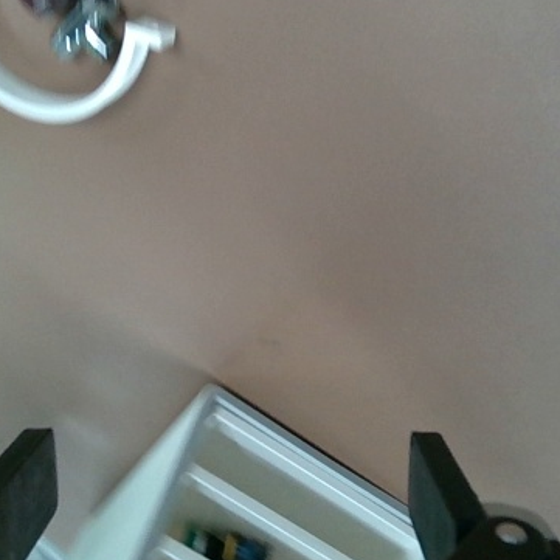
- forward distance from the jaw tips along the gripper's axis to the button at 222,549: 347mm
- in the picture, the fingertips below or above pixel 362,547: Above
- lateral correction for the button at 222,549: Left
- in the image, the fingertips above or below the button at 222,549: Above
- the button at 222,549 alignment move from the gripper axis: Left by 33mm, then down by 246mm
